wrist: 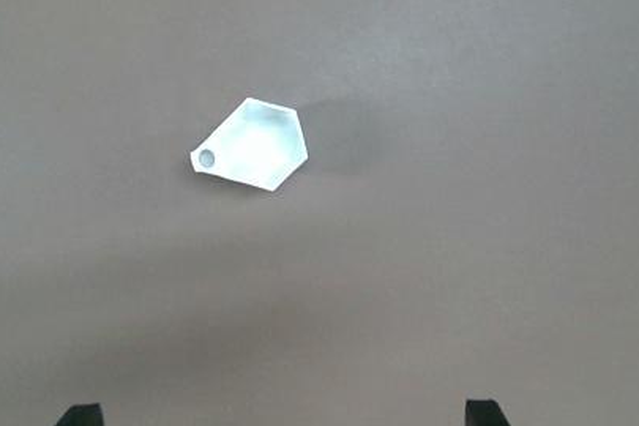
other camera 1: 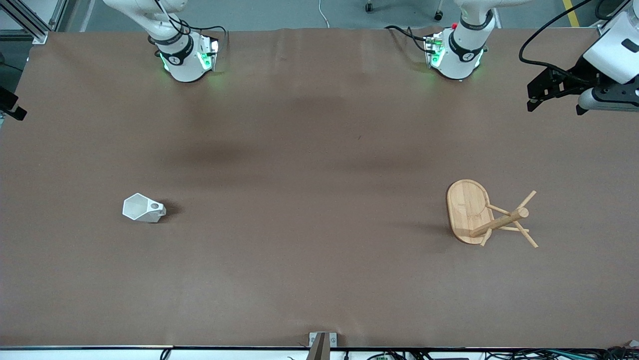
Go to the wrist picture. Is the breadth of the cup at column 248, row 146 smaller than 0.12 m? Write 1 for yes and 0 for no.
1
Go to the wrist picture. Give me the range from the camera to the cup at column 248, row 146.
It's about 0.581 m away.
